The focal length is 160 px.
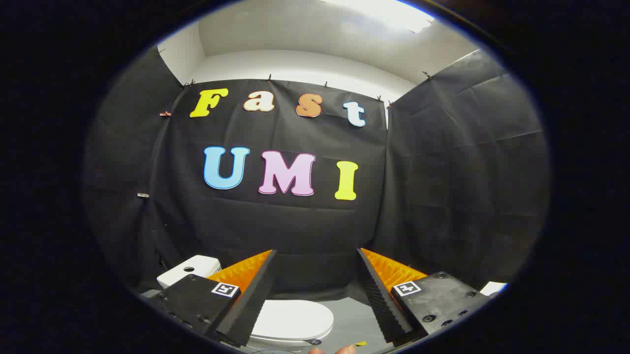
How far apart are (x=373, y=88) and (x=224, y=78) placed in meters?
1.597

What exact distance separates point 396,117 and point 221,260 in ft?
6.312

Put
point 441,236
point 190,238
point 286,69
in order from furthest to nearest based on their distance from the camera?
point 286,69
point 190,238
point 441,236

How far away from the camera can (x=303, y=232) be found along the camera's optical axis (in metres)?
1.026

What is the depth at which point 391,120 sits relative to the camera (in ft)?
4.222

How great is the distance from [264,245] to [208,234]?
0.396 metres

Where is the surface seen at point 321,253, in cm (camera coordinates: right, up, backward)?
(2.1, -57.7, -105.2)

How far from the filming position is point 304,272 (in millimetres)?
1006

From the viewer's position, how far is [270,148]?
1.053 m

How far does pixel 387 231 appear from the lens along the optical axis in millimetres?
1117

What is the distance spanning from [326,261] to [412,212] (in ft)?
2.413

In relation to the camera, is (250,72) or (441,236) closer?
(441,236)

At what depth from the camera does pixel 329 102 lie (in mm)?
1241

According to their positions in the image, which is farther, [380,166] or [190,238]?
[380,166]

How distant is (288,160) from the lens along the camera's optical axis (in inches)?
42.17

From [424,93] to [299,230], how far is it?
1489 mm

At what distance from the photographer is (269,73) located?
1.151 metres

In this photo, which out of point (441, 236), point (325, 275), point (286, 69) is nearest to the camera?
point (441, 236)

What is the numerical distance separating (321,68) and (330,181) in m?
1.429

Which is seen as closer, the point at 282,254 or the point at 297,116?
the point at 282,254

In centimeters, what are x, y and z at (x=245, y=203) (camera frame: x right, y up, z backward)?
(-46.3, -14.7, -93.8)

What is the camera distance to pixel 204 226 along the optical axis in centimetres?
83.7

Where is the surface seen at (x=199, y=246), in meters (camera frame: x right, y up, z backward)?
(-0.827, -0.500, -0.802)
